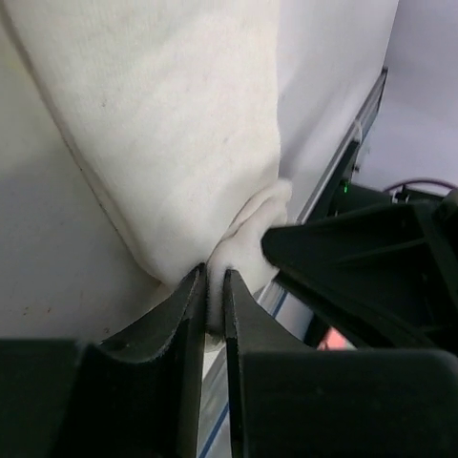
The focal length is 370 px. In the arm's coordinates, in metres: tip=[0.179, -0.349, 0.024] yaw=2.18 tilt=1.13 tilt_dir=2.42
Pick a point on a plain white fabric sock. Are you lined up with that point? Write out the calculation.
Plain white fabric sock: pixel (159, 88)
Spot straight below the gripper: (216, 275)
Gap right in the image ≈ -0.008 m
Gap up in the image ≈ 0.074 m
Image right, in the arm's axes = (cos(yaw), sin(yaw)) = (cos(2.18), sin(2.18)) = (-0.572, 0.820)
Image up, in the arm's axes = (-sin(yaw), cos(yaw)) = (-0.820, -0.572)
Move = gap right * image right + gap up * image up = -0.008 * (-0.572, 0.820) + 0.074 * (-0.820, -0.572) = (-0.056, -0.049) m
Goal = tip + move = (0.179, -0.349) + (-0.056, -0.049) = (0.123, -0.398) m
Length of the move = sqrt((-0.056)^2 + (-0.049)^2) = 0.074 m
Lined up (within 0.02 m)? 0.074 >= 0.02, so no
